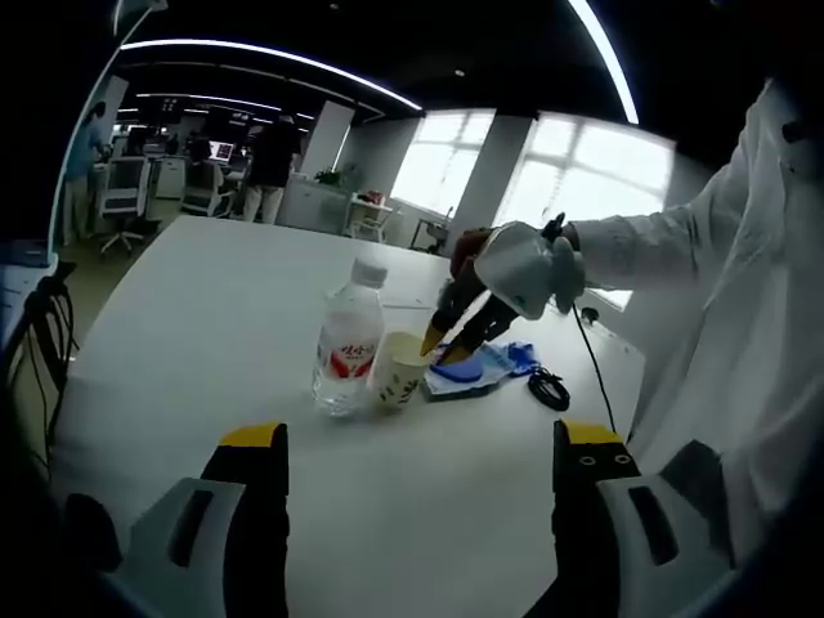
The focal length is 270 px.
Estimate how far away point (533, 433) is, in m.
0.371
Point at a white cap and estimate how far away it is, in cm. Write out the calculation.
Pixel: (367, 273)
Endpoints: (353, 268), (385, 278)
Span in pixels = √((385 - 353)² + (278 - 268)²) = 34 px
Real span ≈ 3.0 cm
Depth = focal length × real span / span in pixels = 270 × 3.0 / 34 = 23.8 cm
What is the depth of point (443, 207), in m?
3.712
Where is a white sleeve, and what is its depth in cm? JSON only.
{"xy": [641, 238], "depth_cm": 22.8}
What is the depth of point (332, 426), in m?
0.267
